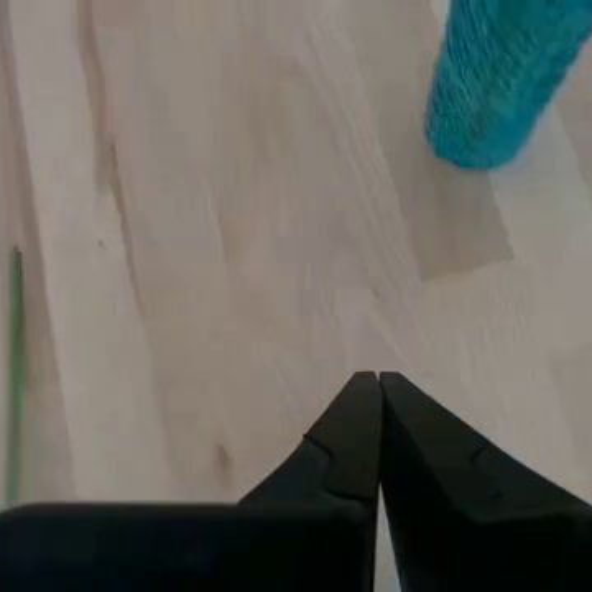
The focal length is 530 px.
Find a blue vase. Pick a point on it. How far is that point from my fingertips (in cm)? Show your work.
Where the fingertips would meet: at (383, 390), depth ≈ 10.9 cm
Blue vase: at (513, 41), depth ≈ 18.3 cm
Forward = object depth − fingertip depth = 18.3 − 10.9 = 7.4 cm
Right of the fingertips ≈ 5.2 cm
Down from the fingertips ≈ -10.8 cm
Total distance = √(forward² + right² + down²) = √(7.4² + 5.2² + (-10.8)²) = 14.1 cm
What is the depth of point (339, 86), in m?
0.29
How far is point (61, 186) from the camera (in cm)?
28.5
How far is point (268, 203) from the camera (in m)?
0.28
